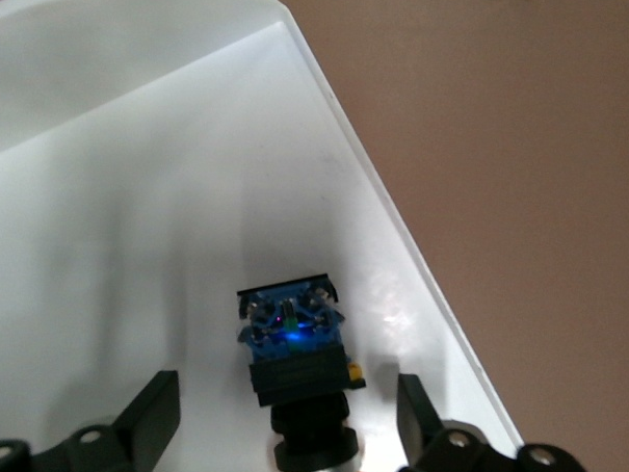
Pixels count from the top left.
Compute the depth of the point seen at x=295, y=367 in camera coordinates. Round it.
Around 14 cm.

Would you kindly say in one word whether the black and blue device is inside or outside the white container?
Inside

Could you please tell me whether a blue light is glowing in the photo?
Yes, a blue light is glowing.

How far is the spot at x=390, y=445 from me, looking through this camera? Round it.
Close to 16 cm.

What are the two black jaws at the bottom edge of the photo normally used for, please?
Gripping objects

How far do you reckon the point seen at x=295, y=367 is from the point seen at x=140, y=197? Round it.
Around 10 cm.

